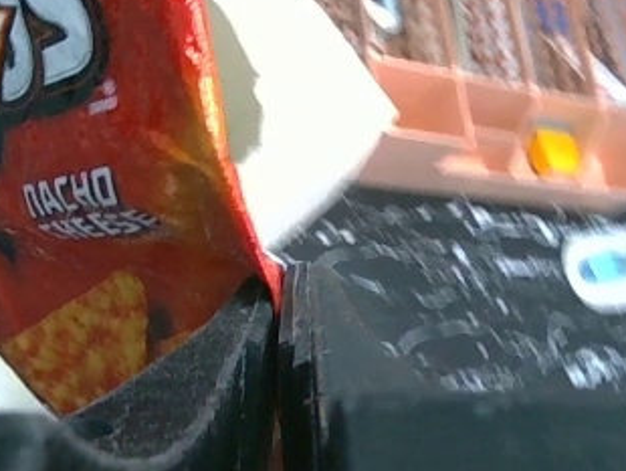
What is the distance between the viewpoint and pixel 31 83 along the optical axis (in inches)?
5.40

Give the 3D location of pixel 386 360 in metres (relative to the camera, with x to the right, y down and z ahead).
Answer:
(0.009, 0.015, 0.096)

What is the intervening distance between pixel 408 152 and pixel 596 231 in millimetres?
257

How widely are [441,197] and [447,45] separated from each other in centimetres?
13.0

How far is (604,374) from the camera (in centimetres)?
70.2

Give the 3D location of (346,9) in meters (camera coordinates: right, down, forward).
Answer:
(0.027, -0.184, 0.637)

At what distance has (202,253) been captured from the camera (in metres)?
0.132

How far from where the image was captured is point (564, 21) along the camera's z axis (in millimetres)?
799

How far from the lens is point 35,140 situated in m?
0.141

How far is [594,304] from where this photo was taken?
0.726 m

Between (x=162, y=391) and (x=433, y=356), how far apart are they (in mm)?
558

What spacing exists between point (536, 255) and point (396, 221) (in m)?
0.147

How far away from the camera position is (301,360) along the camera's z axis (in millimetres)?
98

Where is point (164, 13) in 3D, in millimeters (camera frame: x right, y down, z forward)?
(-21, -31, 110)

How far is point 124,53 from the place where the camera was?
119mm

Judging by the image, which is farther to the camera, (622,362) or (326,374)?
(622,362)

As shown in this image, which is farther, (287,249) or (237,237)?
(287,249)

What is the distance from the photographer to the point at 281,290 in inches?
5.07

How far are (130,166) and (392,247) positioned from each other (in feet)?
1.741

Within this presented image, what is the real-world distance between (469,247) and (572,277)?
0.113 m

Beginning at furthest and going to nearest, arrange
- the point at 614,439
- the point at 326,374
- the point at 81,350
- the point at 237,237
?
1. the point at 81,350
2. the point at 237,237
3. the point at 326,374
4. the point at 614,439

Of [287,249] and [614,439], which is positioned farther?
[287,249]

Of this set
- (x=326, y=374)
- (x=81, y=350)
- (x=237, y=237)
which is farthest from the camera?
(x=81, y=350)
